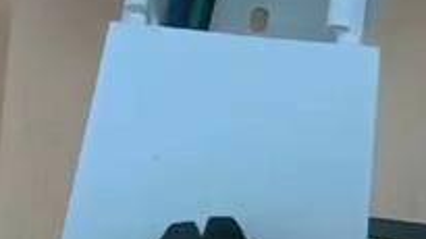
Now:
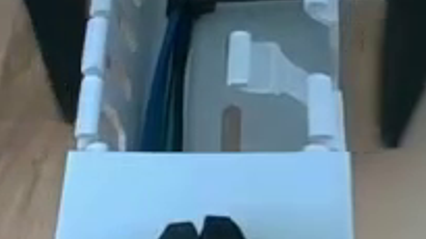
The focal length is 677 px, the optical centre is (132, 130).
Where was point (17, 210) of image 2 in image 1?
out of view
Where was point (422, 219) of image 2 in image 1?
hidden
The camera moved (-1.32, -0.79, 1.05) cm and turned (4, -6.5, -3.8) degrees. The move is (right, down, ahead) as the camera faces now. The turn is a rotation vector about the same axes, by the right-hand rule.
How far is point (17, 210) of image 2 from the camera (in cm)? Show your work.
In image 1: out of view, so can't triangulate
Depth by eye ≈ 16.6 cm
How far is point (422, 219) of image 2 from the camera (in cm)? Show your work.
In image 1: hidden, so can't triangulate
Depth by eye ≈ 14.4 cm
